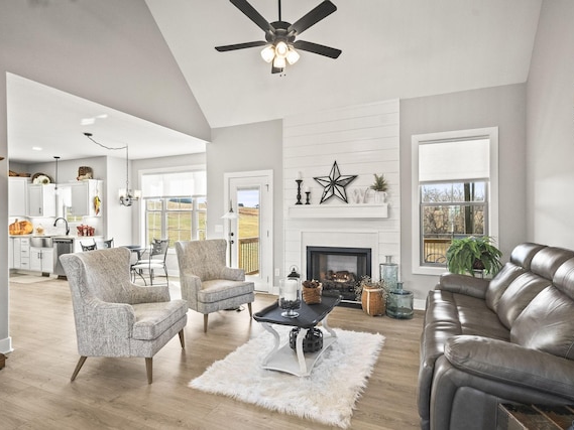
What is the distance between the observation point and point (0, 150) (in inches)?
126

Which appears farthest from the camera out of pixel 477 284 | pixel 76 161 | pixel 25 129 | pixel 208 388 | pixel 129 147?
pixel 76 161

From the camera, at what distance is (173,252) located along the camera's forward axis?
7447 millimetres

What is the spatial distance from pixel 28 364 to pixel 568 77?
17.0 ft

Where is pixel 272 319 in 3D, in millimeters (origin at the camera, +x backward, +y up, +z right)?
(-2685, -832, -109)

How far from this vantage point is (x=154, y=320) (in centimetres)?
266

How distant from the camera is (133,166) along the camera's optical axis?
804 centimetres

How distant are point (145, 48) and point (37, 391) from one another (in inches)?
162

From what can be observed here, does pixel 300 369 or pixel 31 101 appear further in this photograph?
pixel 31 101

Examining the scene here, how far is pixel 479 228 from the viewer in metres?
4.31

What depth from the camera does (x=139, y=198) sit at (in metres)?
7.72

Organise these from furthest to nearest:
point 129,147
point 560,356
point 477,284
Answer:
point 129,147 > point 477,284 > point 560,356

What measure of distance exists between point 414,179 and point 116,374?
13.0ft

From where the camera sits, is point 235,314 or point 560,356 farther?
point 235,314

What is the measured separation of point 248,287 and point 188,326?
818 mm

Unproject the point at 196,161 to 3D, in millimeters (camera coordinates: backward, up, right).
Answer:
(-7206, 1128, -1910)

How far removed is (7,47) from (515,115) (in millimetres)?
5453

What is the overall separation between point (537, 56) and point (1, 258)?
18.8 ft

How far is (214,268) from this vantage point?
14.6 feet

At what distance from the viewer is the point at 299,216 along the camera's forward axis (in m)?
5.20

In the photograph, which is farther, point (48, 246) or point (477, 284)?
point (48, 246)

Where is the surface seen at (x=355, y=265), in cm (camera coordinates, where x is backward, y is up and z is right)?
(-500, -75, 102)

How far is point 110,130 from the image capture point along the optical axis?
5460 mm
